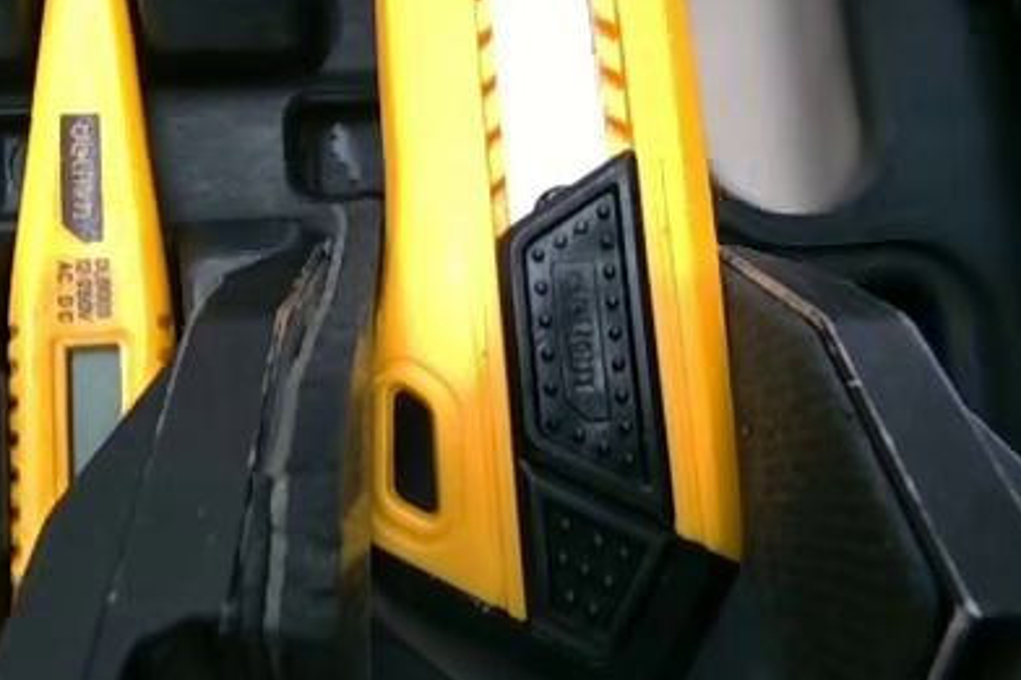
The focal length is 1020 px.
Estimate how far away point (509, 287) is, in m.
0.090
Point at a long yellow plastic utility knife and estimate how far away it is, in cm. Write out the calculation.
Location: (558, 491)
Edge pixels: (389, 169), (707, 169)
Size in pixels = 707 − 389 = 318 px
True size ≈ 2.9 cm
Depth = focal length × true size / size in pixels = 1020 × 2.9 / 318 = 9.3 cm
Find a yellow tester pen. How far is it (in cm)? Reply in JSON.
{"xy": [89, 267], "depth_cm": 11.0}
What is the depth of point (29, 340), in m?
0.108
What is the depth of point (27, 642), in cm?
5.6
